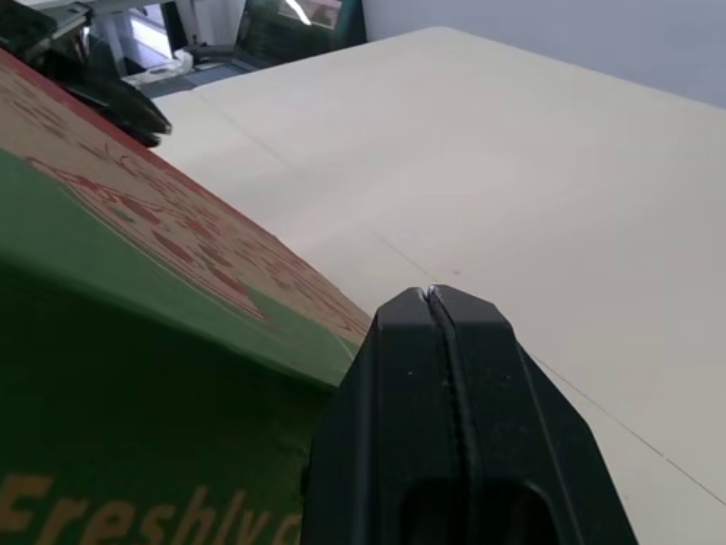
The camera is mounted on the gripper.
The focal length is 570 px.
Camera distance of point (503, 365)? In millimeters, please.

About 69 millimeters from the camera.

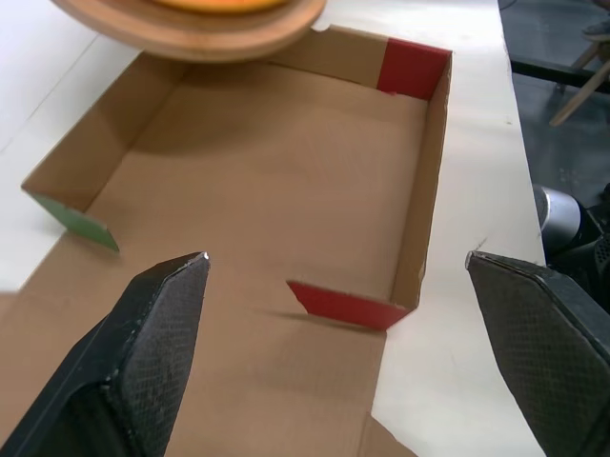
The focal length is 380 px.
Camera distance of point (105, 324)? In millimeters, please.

About 65 millimeters from the camera.

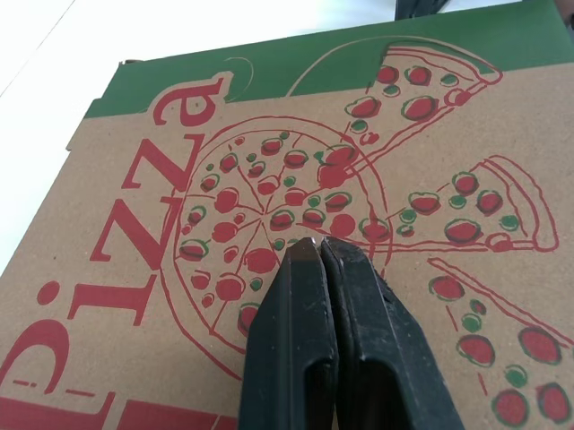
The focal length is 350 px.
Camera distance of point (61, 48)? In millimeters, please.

About 281 millimeters from the camera.

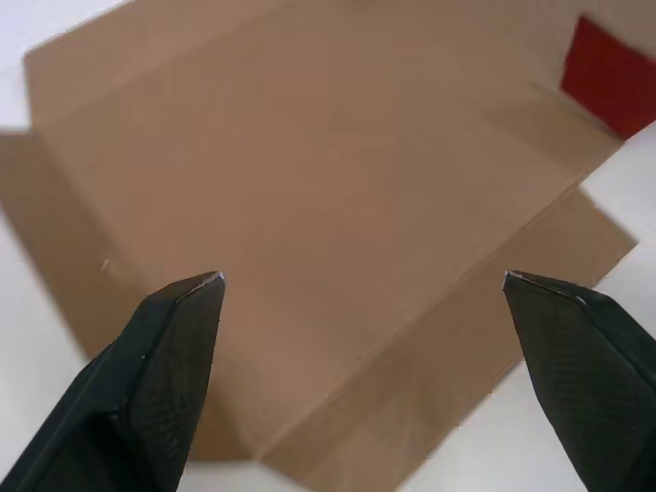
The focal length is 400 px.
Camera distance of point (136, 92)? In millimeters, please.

About 236 millimeters from the camera.

